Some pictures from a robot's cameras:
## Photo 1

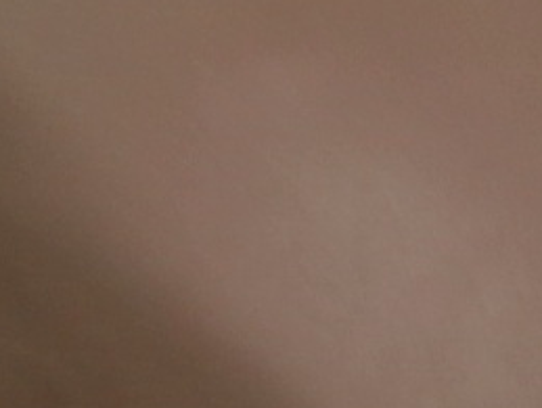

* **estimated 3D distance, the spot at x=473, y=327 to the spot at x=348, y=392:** 0.089m.
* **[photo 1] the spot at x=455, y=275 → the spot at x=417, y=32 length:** 0.157m.
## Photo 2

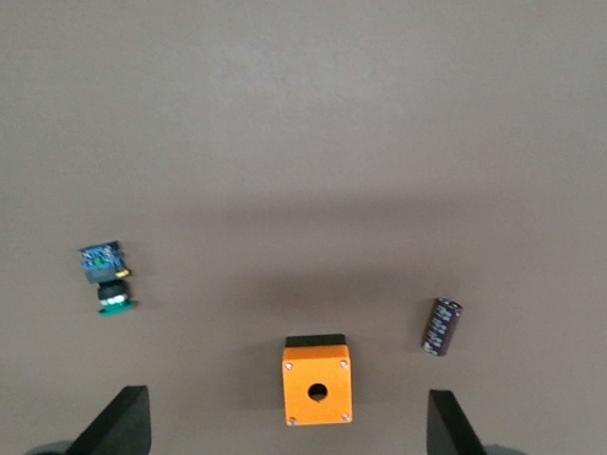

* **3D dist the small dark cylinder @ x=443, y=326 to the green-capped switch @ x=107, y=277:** 0.375m.
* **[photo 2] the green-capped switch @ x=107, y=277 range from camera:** 0.522m.
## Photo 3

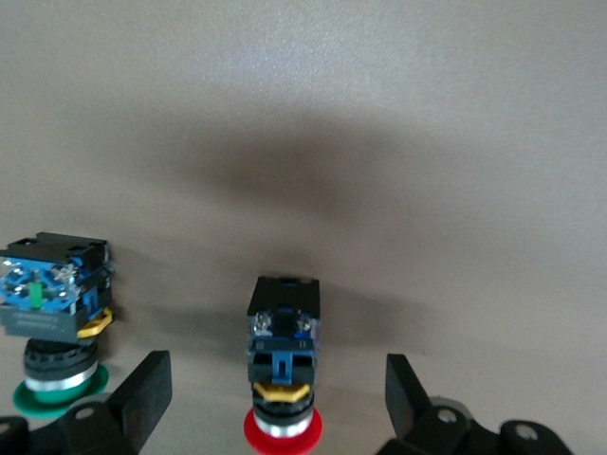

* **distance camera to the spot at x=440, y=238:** 0.167m.
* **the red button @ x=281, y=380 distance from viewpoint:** 0.152m.
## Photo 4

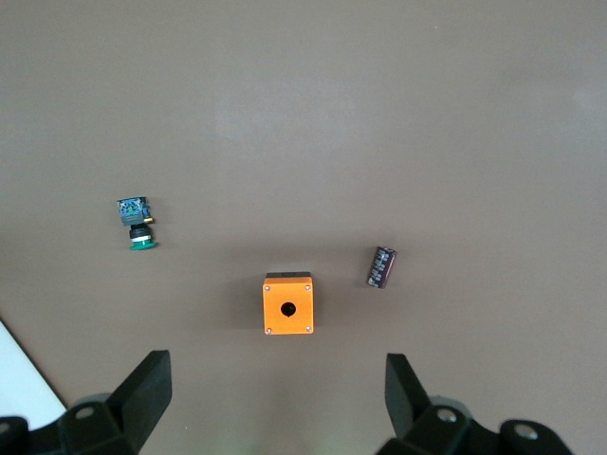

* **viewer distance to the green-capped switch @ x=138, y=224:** 0.544m.
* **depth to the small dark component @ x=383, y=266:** 0.564m.
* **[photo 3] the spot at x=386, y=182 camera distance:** 0.159m.
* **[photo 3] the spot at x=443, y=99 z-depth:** 0.147m.
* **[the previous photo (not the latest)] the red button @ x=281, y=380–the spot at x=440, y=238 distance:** 0.093m.
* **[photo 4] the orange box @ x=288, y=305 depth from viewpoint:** 0.544m.
